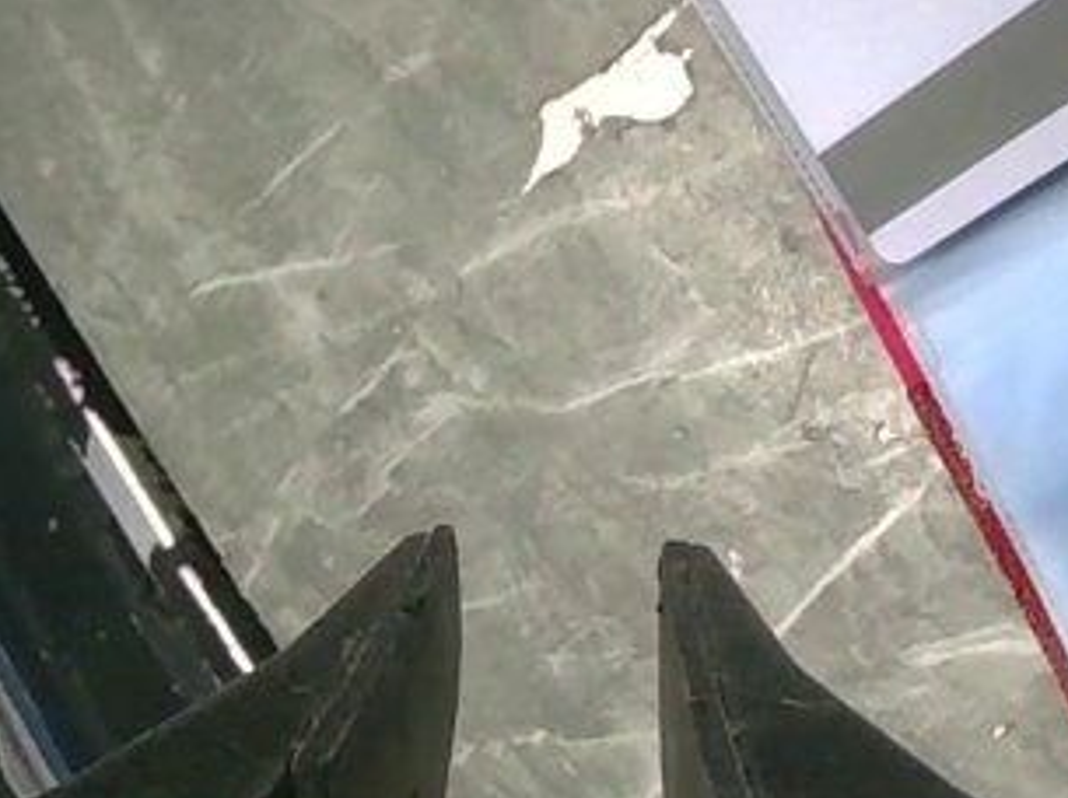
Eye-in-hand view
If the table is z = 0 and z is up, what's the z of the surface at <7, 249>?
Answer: 0.0 in
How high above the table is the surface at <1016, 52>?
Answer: 0.7 in
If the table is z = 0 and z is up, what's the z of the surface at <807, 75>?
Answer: 0.7 in
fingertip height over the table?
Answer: 3.3 in
